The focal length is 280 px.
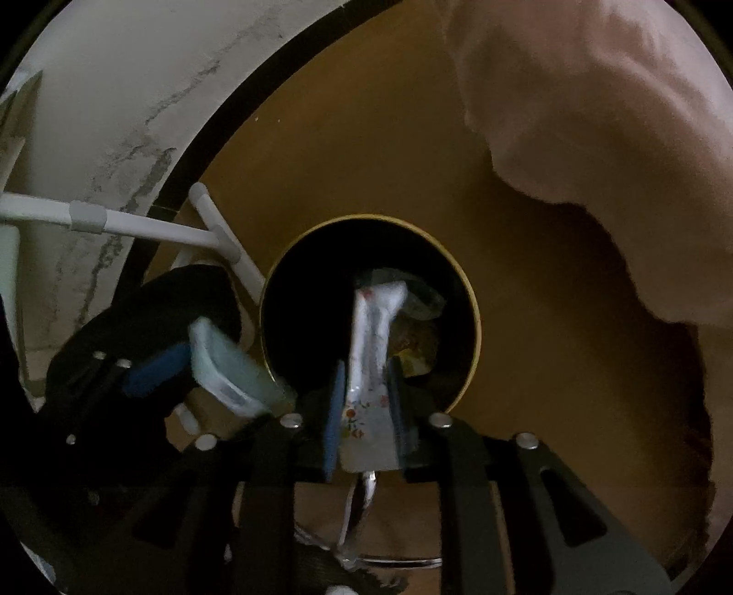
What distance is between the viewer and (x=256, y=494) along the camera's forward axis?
0.047 m

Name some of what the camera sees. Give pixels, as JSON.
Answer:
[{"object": "white floral wrapper", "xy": [371, 362]}, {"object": "pink cloth", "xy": [619, 137]}]

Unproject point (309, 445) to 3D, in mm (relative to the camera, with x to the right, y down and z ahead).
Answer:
(-16, 39, 70)

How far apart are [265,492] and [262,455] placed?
1.2cm

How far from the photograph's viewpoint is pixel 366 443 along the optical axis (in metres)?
0.106

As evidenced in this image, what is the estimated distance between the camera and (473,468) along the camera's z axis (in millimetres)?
55

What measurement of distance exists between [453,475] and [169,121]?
882mm

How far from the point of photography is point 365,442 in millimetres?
106

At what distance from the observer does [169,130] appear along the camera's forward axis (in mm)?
519

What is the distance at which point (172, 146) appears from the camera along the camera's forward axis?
569mm

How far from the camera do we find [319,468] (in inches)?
2.46

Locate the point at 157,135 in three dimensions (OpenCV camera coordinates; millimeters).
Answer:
(-567, -457, 501)

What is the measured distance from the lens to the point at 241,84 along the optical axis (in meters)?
0.560
